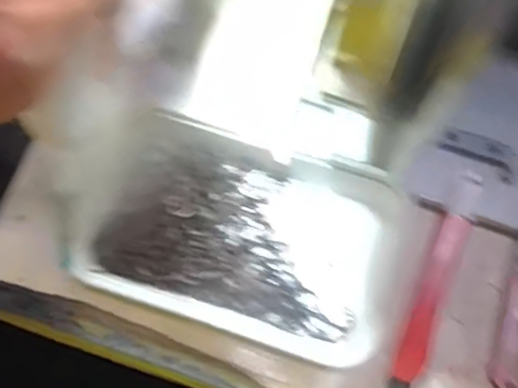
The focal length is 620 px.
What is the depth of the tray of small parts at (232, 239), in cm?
34.4
